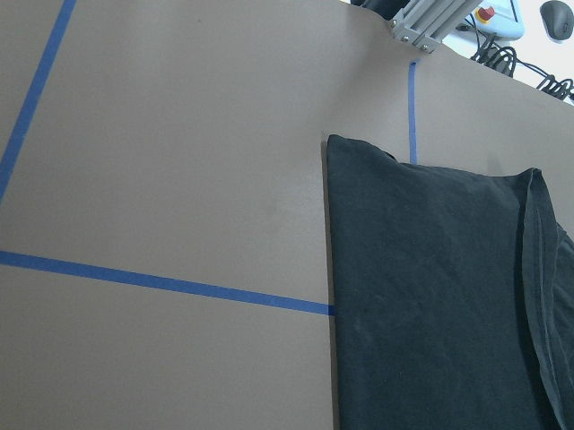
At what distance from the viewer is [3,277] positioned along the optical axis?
0.997 feet

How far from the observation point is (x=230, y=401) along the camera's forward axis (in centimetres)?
33.7

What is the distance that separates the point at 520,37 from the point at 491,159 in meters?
0.449

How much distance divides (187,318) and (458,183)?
0.365 m

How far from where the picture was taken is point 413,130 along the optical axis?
0.523 m

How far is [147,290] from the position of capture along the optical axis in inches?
13.38

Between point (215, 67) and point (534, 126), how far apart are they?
1.603 feet

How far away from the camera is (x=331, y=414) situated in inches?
14.41

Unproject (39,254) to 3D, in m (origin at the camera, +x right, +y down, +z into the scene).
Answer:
(-0.189, 0.029, 0.318)

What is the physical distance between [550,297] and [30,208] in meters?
0.552

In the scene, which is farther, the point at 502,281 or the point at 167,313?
the point at 502,281

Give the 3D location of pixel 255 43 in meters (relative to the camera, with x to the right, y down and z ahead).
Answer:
(-0.036, -0.195, 0.468)

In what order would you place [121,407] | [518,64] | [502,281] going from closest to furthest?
1. [121,407]
2. [502,281]
3. [518,64]

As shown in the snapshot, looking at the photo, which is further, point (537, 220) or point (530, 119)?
point (530, 119)

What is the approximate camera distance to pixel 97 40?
39.4cm

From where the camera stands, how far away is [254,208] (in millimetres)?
401

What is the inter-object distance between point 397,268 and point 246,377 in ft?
0.646

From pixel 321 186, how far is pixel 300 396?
0.672 ft

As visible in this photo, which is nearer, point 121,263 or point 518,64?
point 121,263

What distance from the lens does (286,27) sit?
0.494 m

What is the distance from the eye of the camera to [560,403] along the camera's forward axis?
0.467 metres

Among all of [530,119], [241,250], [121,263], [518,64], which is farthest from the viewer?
[518,64]

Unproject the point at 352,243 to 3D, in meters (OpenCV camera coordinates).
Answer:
(0.068, 0.027, 0.431)
